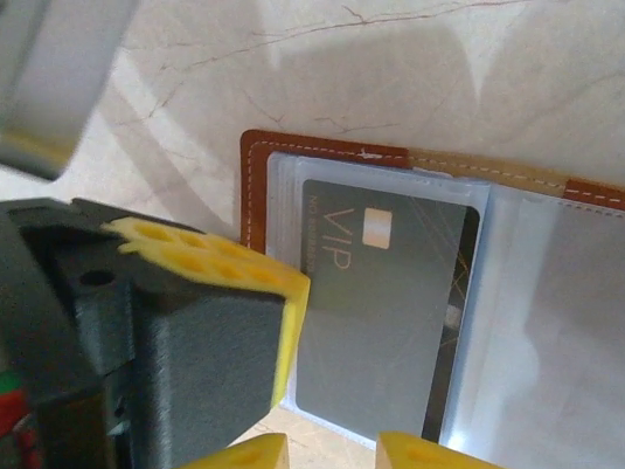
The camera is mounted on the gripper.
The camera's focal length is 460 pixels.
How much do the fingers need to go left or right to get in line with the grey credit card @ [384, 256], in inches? right 0.6 inches
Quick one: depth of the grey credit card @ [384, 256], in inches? 5.3 inches
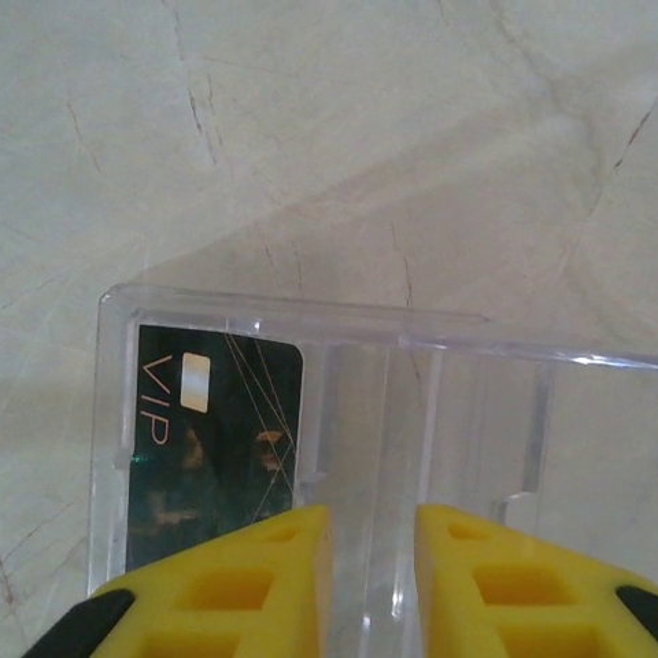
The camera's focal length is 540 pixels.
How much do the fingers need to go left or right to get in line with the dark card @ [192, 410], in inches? left 1.5 inches
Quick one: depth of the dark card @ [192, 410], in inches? 4.6 inches
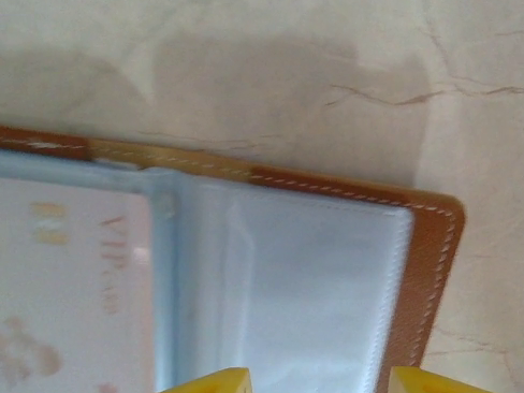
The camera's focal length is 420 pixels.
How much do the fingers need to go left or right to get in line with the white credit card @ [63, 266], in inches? left 2.8 inches
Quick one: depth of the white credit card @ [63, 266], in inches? 4.5 inches
